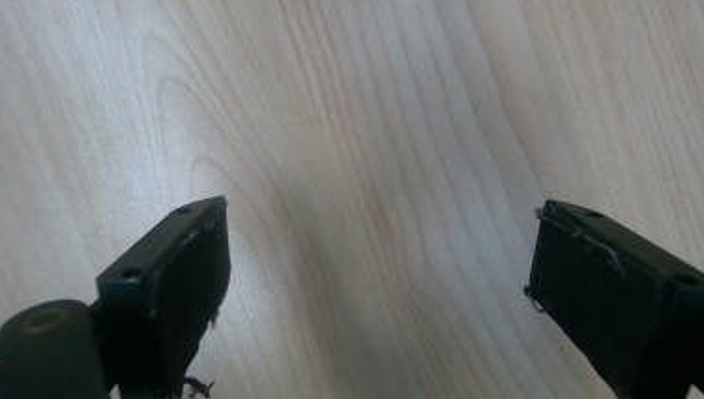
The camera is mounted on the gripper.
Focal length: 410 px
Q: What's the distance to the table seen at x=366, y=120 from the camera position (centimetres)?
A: 14.7 centimetres
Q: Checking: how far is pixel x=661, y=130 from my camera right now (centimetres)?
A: 16.4 centimetres
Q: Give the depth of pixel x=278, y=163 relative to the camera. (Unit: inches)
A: 5.6 inches
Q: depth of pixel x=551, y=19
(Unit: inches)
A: 6.2 inches
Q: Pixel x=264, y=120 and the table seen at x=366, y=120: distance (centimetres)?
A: 3.6 centimetres
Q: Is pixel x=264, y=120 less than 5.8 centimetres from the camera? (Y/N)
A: N
